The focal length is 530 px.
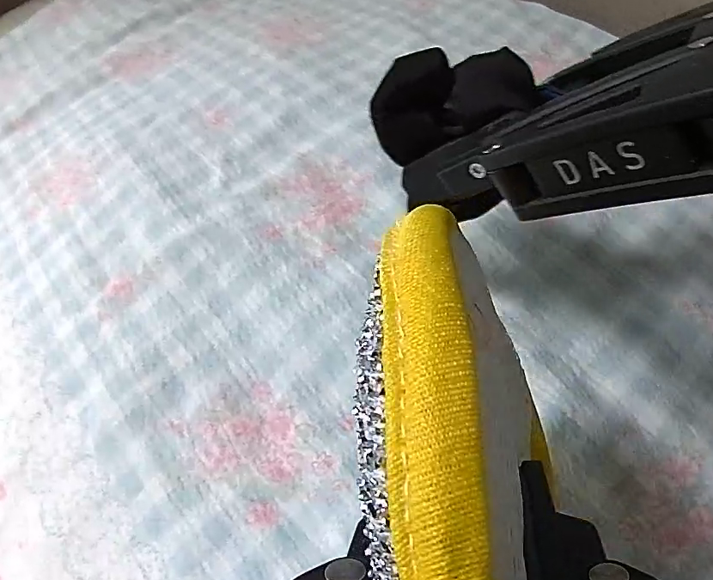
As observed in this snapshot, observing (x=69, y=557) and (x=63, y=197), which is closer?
(x=69, y=557)

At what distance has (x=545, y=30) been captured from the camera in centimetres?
27.1

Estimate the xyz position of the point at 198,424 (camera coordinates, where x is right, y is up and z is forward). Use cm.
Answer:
(-5.3, -4.1, 16.3)

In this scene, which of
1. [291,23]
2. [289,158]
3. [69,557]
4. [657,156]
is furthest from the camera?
[291,23]

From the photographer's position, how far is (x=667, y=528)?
12.1cm

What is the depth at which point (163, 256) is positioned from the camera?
0.201 metres

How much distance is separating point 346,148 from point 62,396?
15.2 centimetres

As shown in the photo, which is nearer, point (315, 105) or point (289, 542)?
point (289, 542)

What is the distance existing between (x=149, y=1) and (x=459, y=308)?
0.401m

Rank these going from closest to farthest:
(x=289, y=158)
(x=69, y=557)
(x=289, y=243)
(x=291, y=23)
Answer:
(x=69, y=557)
(x=289, y=243)
(x=289, y=158)
(x=291, y=23)

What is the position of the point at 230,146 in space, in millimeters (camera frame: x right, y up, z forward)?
(-59, 65, 231)

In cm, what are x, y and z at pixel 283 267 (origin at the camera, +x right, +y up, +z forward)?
(-2.7, 0.8, 19.2)

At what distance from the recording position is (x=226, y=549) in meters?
0.141

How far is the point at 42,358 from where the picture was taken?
18.3 cm

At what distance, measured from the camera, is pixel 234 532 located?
0.470ft

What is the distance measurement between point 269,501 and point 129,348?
78 mm

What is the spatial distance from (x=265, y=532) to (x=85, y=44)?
0.354 m

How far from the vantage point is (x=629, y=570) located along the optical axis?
0.068 m

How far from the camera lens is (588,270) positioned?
0.578 feet

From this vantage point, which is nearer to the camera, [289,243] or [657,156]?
[657,156]

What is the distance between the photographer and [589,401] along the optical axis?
149mm

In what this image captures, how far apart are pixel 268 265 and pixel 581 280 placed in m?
0.113

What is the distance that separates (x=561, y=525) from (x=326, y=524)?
0.258 feet
